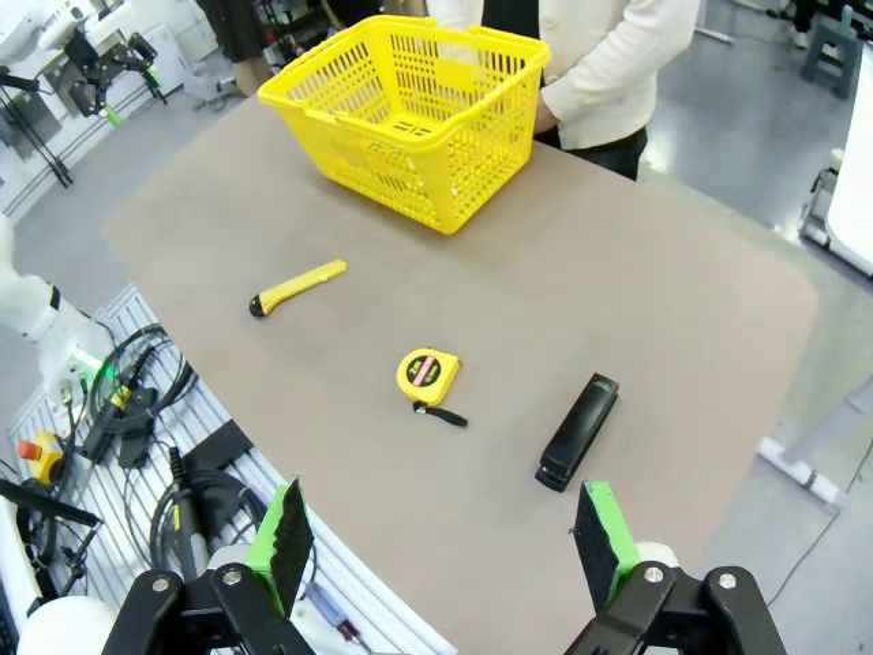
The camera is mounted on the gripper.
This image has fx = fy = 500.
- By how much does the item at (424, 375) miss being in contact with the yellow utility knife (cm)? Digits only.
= 18
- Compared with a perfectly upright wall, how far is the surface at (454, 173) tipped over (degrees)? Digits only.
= 10
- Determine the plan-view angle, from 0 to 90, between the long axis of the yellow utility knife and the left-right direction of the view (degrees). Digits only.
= 30
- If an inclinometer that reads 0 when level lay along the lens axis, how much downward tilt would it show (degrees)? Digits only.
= 56
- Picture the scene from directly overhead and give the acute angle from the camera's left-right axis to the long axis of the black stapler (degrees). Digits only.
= 54
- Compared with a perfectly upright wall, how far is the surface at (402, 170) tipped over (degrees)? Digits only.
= 7
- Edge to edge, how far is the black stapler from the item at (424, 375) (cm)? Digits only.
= 10
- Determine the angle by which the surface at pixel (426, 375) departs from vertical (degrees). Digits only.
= 89
